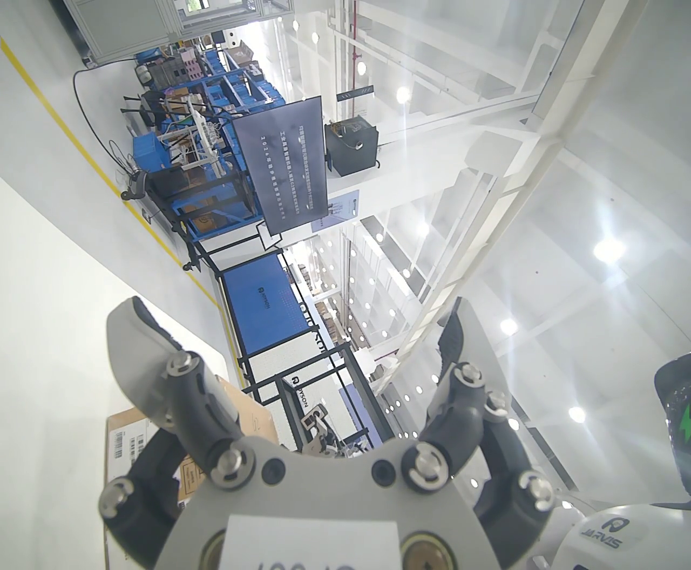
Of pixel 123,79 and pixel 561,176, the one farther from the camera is pixel 561,176.
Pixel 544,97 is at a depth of 3.60m.
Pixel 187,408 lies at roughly 0.07m from the camera.
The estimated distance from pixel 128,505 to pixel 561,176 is 6.19m.
